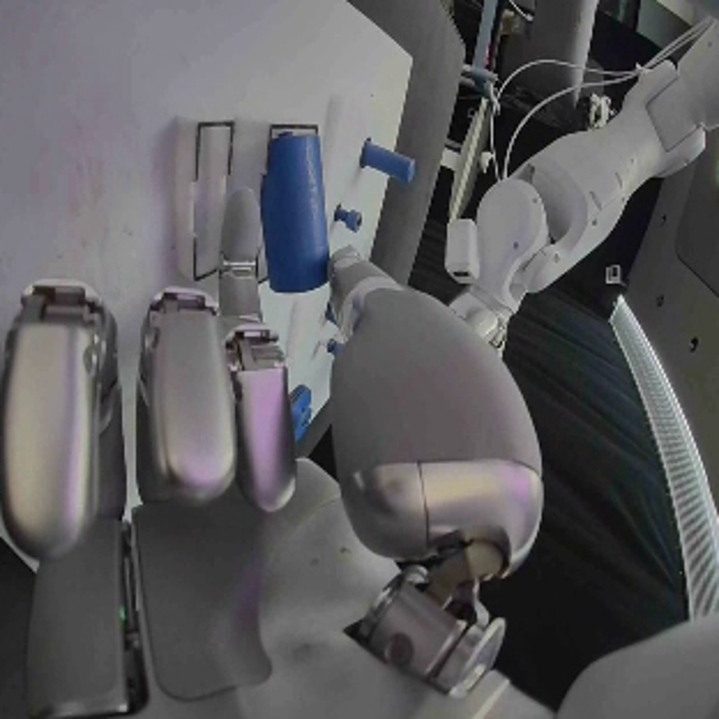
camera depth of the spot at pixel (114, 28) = 2 in
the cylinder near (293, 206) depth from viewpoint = 5 in
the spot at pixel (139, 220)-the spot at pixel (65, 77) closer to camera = the spot at pixel (65, 77)
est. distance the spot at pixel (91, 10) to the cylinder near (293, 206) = 4 in
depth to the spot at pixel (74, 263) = 3 in
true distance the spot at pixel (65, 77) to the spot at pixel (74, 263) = 2 in
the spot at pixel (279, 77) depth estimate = 5 in
